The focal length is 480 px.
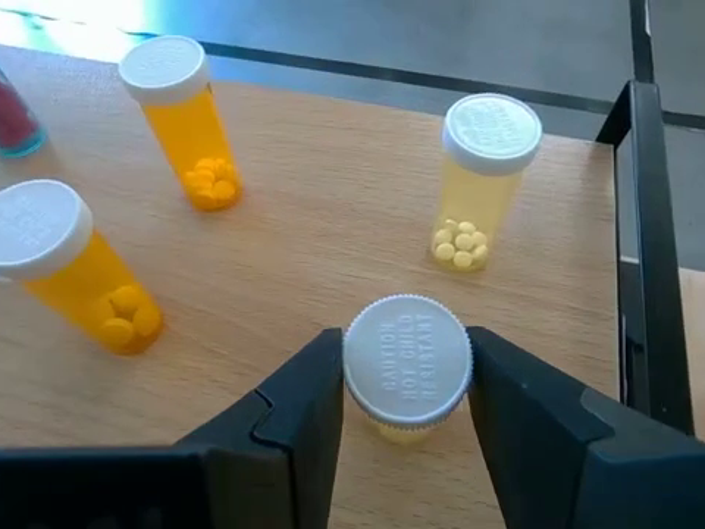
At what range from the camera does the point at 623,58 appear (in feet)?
5.970

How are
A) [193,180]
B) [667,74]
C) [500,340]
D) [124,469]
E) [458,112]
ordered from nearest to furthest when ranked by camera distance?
[124,469] < [500,340] < [458,112] < [193,180] < [667,74]

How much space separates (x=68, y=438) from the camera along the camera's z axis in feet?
0.491

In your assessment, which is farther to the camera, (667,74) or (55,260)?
(667,74)

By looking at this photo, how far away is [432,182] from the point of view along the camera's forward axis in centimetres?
19.9

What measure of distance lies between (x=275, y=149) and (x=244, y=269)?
0.062m

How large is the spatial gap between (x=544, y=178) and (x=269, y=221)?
116 mm

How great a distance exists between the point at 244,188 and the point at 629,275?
0.519ft

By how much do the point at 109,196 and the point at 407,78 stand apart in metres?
1.737

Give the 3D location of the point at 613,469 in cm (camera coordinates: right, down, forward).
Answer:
(3.0, 2.4, 5.4)

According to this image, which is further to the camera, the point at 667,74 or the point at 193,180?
the point at 667,74

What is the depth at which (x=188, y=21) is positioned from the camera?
6.562 feet

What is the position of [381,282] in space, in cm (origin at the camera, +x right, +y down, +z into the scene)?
(1.1, 0.7, 17.5)

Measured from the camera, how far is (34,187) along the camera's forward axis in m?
0.123

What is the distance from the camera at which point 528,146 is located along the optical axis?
0.412 feet

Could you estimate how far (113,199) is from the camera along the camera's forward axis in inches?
7.89

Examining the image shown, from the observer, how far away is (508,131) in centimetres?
12.9

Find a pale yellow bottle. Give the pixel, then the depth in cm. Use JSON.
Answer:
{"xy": [404, 353], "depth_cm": 9.4}
